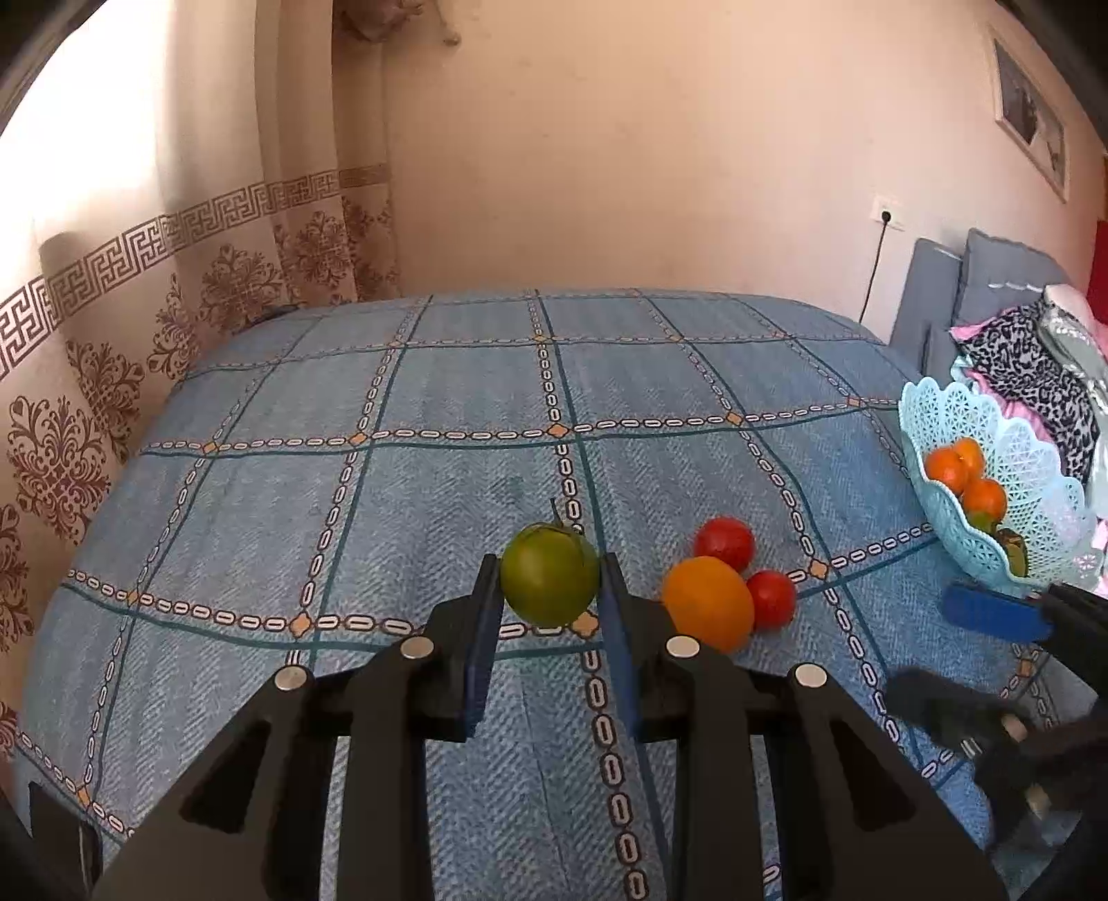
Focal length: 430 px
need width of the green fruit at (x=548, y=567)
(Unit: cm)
About 2.8 cm
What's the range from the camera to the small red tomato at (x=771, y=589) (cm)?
About 15.5 cm
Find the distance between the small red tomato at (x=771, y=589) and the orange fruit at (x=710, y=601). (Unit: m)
About 0.033 m
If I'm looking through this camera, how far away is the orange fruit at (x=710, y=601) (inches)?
About 5.8 in
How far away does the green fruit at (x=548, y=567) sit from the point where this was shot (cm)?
About 10.7 cm
